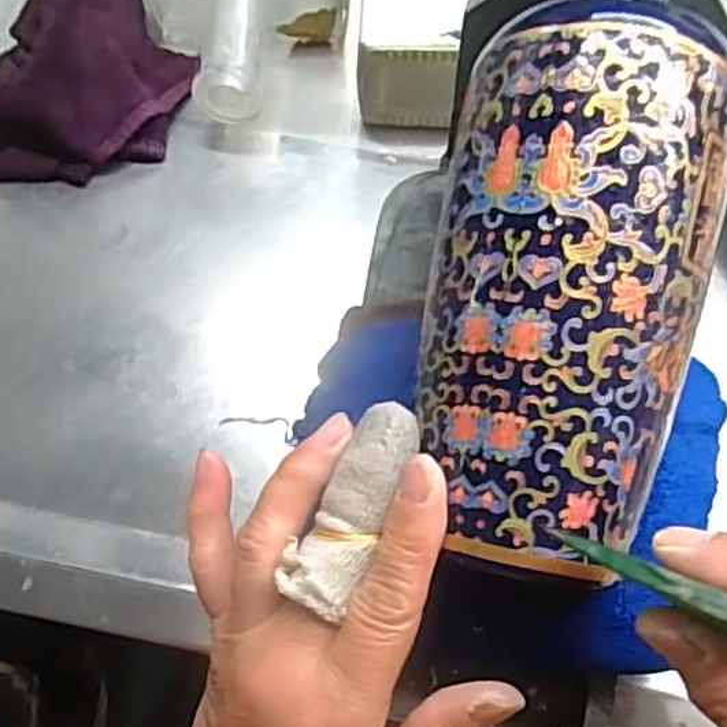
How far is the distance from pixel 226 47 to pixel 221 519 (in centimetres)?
21.5

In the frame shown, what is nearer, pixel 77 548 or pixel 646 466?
pixel 646 466

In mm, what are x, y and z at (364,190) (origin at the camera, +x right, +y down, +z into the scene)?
(1, -73, 387)

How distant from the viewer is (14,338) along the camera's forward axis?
0.364m

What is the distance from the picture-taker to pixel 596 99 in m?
0.227

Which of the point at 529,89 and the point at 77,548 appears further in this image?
the point at 77,548

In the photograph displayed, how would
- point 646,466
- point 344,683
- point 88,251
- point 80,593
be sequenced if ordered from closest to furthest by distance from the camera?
1. point 344,683
2. point 646,466
3. point 80,593
4. point 88,251

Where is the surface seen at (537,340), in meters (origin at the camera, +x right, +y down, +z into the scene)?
(0.048, -0.004, 0.222)

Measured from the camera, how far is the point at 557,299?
222mm

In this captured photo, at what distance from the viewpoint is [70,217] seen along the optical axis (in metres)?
0.385

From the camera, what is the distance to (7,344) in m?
0.363

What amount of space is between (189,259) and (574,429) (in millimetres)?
216

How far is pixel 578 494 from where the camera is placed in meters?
0.219

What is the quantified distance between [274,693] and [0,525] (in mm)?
171

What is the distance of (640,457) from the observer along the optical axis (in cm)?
22.8

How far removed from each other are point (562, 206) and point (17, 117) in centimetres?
26.0

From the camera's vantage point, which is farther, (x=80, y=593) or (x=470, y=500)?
(x=80, y=593)

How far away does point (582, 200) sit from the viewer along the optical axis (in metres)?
0.224

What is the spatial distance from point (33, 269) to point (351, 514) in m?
0.224

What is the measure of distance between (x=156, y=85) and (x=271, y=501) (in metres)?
0.241

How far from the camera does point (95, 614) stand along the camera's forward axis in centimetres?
30.7

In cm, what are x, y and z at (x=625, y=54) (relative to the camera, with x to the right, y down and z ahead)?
(6.9, -7.7, 22.8)

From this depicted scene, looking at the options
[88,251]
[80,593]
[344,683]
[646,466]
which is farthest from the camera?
[88,251]
